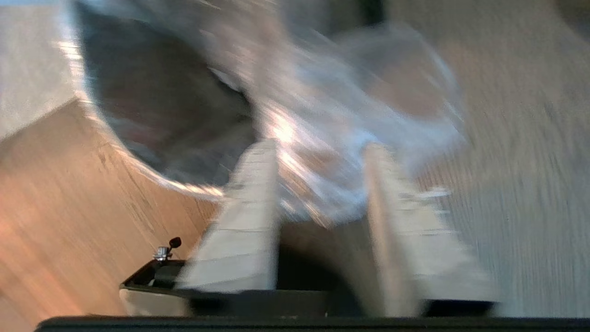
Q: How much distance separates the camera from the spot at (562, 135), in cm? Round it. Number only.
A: 41
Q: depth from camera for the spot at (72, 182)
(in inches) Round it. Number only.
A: 38
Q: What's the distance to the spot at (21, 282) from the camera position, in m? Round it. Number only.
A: 1.50
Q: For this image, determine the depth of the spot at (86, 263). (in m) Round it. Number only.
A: 1.20
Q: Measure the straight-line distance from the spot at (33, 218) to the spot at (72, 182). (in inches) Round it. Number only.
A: 18
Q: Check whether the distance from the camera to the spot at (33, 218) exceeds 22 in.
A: yes
